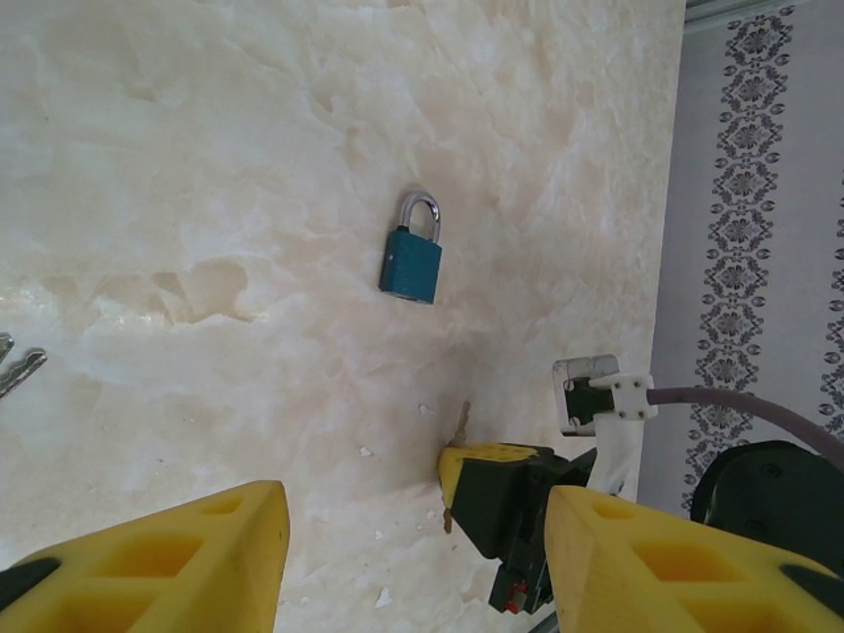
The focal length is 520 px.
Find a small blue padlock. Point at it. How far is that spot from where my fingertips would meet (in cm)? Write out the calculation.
Where the fingertips would meet: pixel (417, 510), depth ~ 9.4 cm
Small blue padlock: pixel (412, 264), depth ~ 29.0 cm
Forward = object depth - fingertip depth = 29.0 - 9.4 = 19.6 cm
Right of the fingertips ~ -0.1 cm
Down from the fingertips ~ -6.6 cm
Total distance = sqrt(forward**2 + right**2 + down**2) = sqrt(19.6**2 + (-0.1)**2 + (-6.6)**2) = 20.7 cm
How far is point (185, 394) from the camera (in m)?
0.212
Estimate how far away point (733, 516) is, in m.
0.186
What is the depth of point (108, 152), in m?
0.184
